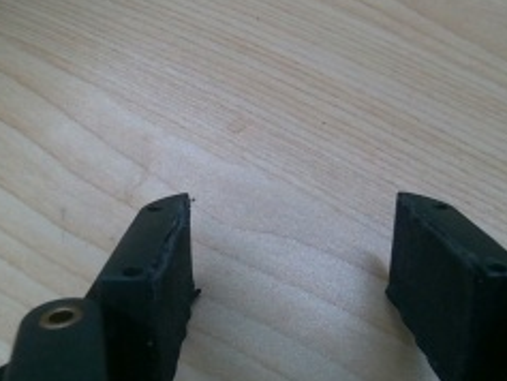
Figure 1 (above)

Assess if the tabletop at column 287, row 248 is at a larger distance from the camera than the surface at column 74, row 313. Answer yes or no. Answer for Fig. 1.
Yes.
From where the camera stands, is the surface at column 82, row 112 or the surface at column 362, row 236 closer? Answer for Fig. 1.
The surface at column 362, row 236.
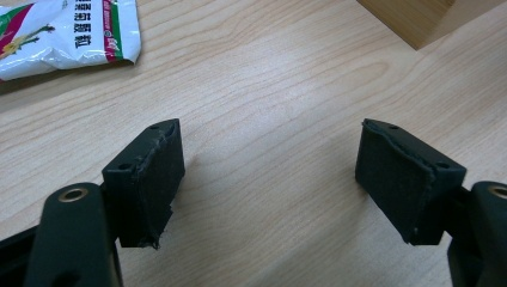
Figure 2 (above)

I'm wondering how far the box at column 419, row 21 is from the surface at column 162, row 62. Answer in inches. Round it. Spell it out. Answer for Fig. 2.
Five inches.
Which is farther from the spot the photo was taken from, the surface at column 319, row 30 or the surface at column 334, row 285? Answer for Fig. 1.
The surface at column 319, row 30.
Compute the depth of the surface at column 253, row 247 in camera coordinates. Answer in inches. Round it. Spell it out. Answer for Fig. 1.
Five inches.
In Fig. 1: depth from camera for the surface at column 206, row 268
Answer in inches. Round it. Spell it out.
Four inches.
